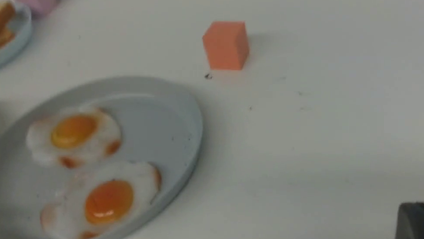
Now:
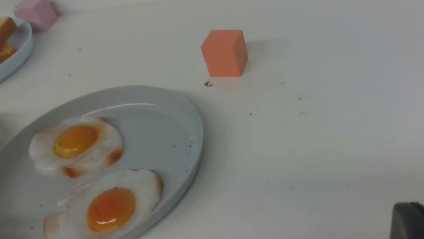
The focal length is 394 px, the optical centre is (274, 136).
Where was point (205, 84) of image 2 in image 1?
[206, 76]
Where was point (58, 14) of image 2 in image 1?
[59, 0]
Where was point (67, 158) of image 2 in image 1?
[64, 149]
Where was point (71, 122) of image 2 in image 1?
[70, 112]
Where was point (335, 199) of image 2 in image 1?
[333, 198]
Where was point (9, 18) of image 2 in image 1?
[9, 2]
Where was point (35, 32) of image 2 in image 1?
[35, 17]
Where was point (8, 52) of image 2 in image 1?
[6, 37]
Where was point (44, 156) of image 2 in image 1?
[41, 146]
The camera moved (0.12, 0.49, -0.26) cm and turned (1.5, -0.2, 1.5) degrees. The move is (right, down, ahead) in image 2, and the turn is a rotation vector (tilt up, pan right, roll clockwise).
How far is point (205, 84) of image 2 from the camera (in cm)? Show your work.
Match in image 1: (206, 76)
Lens distortion: small
Without the rotation = (206, 76) rotated by (-1.5, 0.2, -1.5) degrees = (206, 88)
Shift in y = 88 - 84 = 4 px, too small to triangulate
Depth by eye ~ 41.6 cm
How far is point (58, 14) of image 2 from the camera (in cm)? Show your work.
Match in image 1: (59, 0)
Lens distortion: small
Without the rotation = (59, 0) rotated by (-1.5, 0.2, -1.5) degrees = (59, 17)
Shift in y = 17 - 14 = 3 px, too small to triangulate
Depth by eye ~ 59.7 cm
